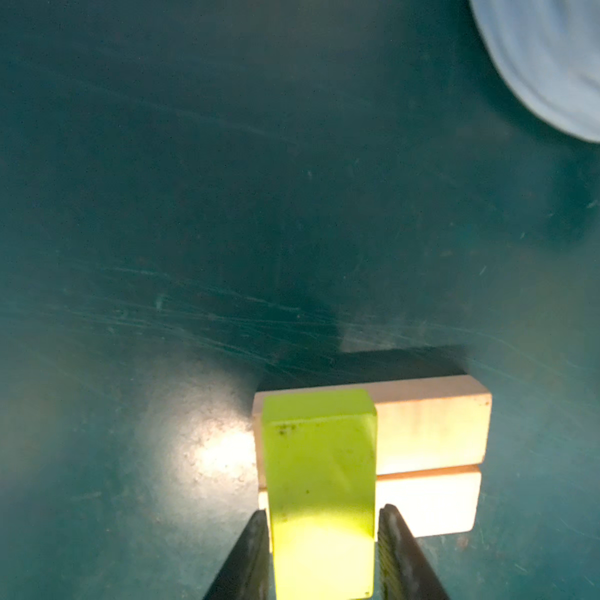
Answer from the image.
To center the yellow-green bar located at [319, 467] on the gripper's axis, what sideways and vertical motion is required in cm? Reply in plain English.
The offset is 0.0 cm right and 2.3 cm up.
